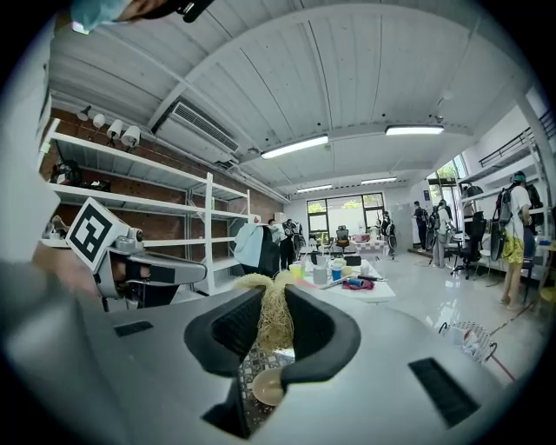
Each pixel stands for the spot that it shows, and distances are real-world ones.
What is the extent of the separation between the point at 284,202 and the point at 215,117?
173.97 inches

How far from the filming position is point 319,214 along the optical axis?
528.7cm

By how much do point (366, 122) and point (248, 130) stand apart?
2.147 m

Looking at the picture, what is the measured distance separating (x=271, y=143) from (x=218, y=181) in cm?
142.9

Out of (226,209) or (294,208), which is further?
(294,208)

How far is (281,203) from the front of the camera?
19.190 feet

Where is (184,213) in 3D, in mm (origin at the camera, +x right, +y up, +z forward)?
(-1425, 95, 1792)

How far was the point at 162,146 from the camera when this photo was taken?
1.585 meters

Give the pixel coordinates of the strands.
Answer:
(274, 315)

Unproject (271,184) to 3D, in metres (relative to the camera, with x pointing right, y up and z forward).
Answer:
(-0.176, 1.252, 4.608)

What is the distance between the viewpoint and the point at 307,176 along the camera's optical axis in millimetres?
4129

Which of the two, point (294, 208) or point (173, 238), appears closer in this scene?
point (173, 238)

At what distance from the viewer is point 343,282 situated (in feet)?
2.142

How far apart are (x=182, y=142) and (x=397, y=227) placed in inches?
262.00

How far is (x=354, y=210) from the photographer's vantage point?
478.1 cm

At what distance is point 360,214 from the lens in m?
4.689

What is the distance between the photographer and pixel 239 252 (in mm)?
1086

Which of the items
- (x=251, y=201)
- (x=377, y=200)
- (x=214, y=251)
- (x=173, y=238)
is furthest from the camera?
(x=377, y=200)
